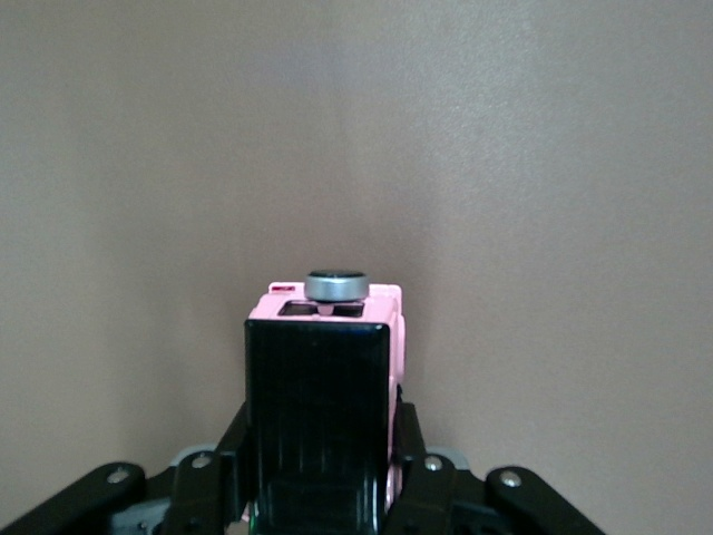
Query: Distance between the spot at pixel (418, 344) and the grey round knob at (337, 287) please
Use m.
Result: 0.059 metres
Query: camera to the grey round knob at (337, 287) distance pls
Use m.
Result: 0.132 metres
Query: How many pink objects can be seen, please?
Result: One
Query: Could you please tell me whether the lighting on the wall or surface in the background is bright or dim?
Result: Fairly dim
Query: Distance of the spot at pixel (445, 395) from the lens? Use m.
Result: 0.177 metres
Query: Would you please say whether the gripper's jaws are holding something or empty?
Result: Holding something
